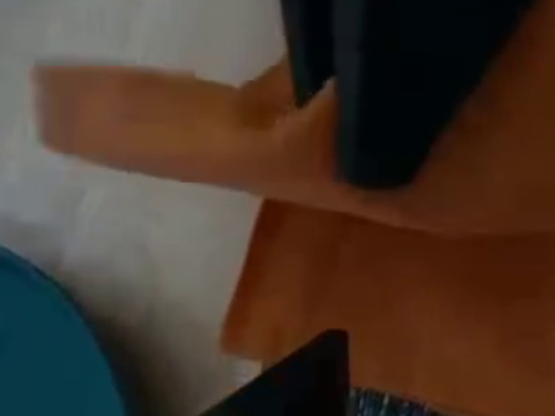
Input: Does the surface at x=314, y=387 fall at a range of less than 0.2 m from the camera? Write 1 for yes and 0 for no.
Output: 1
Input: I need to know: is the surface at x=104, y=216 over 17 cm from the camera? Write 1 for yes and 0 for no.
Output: 1
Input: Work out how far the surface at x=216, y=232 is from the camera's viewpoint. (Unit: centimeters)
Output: 22.5 cm
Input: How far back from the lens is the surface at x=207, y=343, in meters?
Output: 0.217 m
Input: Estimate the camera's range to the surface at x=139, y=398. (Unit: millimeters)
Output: 224 mm
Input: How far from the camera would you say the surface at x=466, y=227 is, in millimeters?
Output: 118 mm
